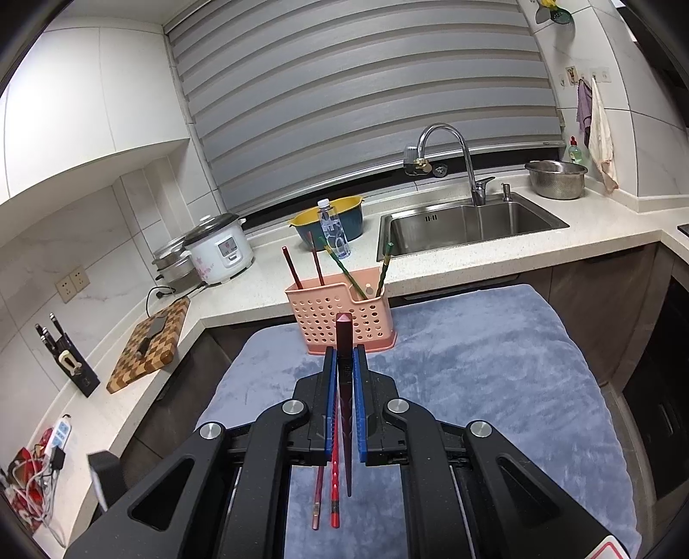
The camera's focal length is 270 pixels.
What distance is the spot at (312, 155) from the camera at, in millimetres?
Approximately 1039 millimetres.
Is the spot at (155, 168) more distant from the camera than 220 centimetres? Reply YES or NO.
NO.
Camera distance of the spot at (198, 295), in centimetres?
Approximately 95.9 centimetres.
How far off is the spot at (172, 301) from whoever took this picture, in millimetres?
Approximately 1021 millimetres.
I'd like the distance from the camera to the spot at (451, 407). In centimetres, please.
Approximately 32.5 centimetres.
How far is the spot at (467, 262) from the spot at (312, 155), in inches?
Approximately 32.2 inches.
